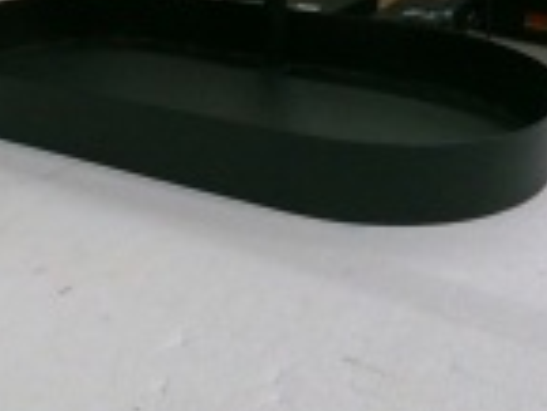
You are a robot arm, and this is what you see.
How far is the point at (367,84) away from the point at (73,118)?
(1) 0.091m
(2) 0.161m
(2) 0.161m
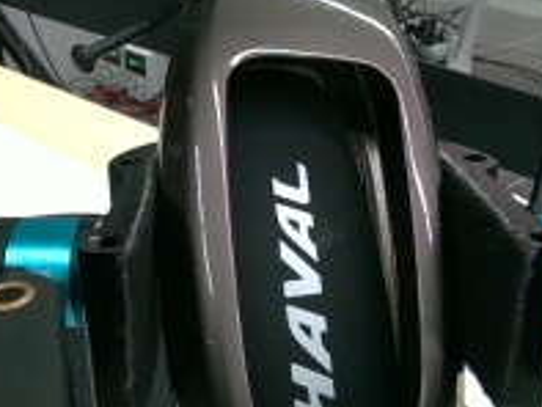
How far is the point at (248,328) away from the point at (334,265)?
0.015m.
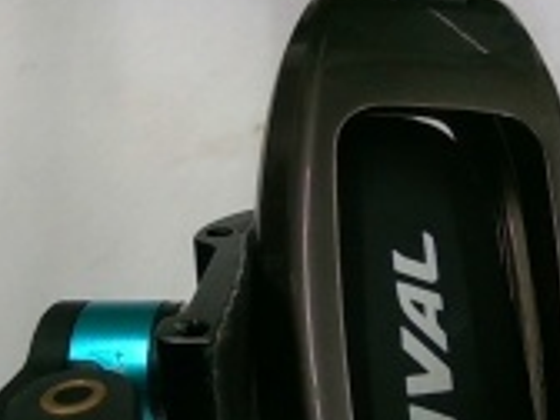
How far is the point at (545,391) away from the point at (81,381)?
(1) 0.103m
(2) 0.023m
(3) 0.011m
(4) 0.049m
(4) 0.049m
